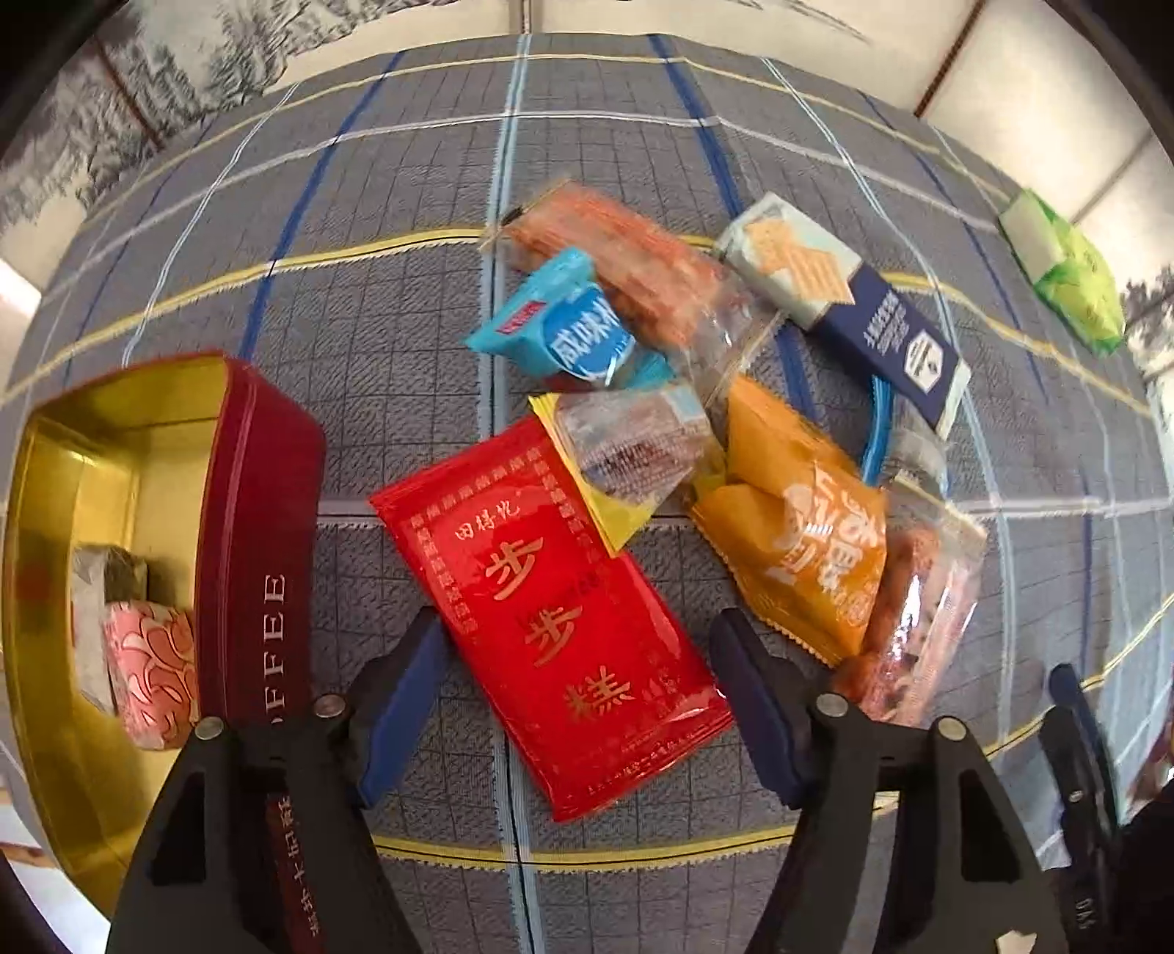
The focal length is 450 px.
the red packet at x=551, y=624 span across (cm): 5.1
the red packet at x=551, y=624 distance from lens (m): 0.110
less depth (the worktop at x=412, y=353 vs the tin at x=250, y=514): tin
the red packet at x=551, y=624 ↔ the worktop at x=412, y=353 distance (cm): 10.0
